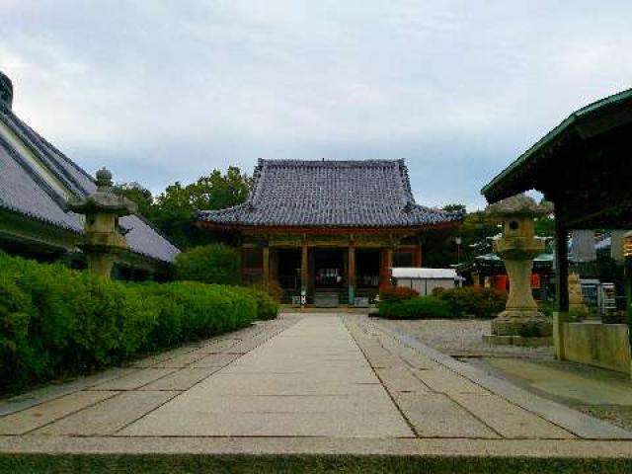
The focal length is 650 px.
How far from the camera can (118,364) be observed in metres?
7.32

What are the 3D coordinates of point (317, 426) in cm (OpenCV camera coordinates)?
(1, 111, 381)

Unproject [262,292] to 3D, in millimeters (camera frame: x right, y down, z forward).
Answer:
(-1922, 1992, 23125)

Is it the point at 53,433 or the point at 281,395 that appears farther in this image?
the point at 281,395

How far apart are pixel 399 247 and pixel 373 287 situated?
2674 mm

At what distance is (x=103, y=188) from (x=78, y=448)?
31.5 ft

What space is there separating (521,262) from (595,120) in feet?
21.4

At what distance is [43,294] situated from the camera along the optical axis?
5.31 meters

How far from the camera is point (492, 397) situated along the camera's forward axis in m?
5.03

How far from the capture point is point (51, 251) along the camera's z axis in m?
17.6

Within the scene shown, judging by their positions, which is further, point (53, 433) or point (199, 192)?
point (199, 192)

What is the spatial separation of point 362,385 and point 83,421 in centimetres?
257

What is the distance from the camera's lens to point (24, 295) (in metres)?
4.79

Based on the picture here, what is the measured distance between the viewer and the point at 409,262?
33.6m

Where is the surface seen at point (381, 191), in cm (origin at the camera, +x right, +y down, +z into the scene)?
(374, -261, 3688)

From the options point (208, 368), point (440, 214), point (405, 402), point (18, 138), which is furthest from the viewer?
point (440, 214)

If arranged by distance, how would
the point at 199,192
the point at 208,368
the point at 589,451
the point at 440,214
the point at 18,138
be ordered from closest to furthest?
the point at 589,451 < the point at 208,368 < the point at 18,138 < the point at 440,214 < the point at 199,192

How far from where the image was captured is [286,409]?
4.41m

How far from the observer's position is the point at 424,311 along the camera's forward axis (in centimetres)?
2367

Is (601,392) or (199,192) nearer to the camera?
(601,392)

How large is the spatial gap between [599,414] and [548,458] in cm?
172

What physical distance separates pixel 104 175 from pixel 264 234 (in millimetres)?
20341

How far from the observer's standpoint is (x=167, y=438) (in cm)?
341
